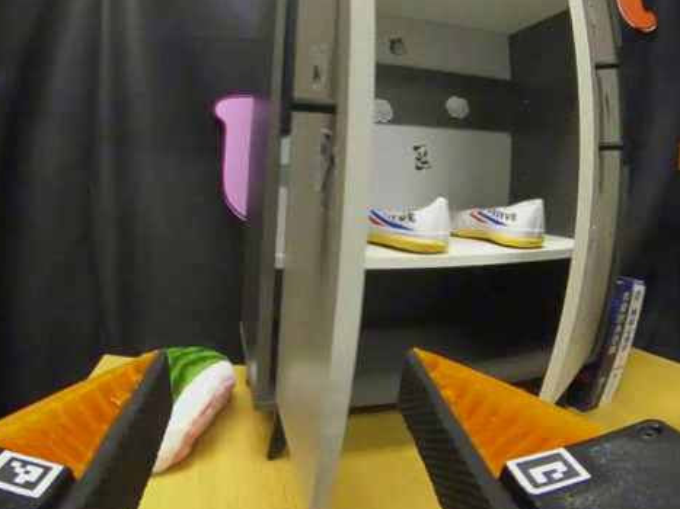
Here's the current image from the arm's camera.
[request] Depth estimate for the point at (478, 482), please. A rough figure will do.
[reply] 9 cm.
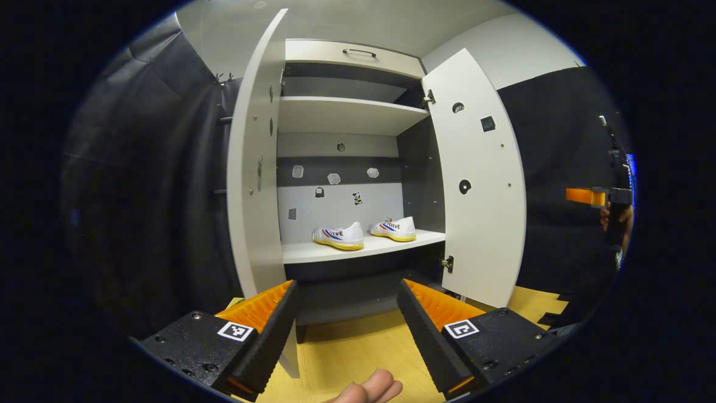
[request] Depth estimate for the point at (434, 130), please. A rough figure will do.
[reply] 54 cm.
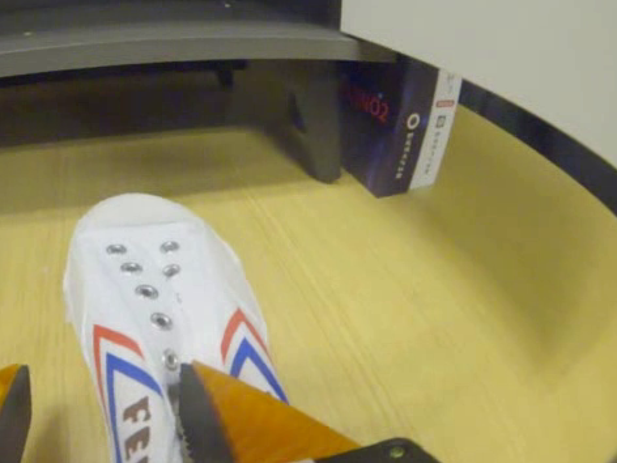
[request] Depth estimate for the point at (58, 49), please. A rough figure will do.
[reply] 17 cm.
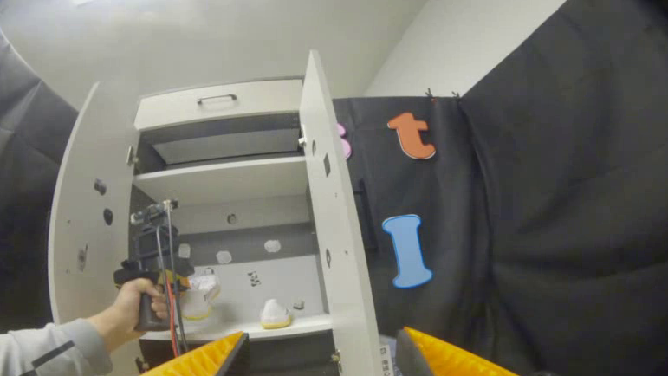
[request] Depth estimate for the point at (304, 262), please. A rough figure will do.
[reply] 91 cm.
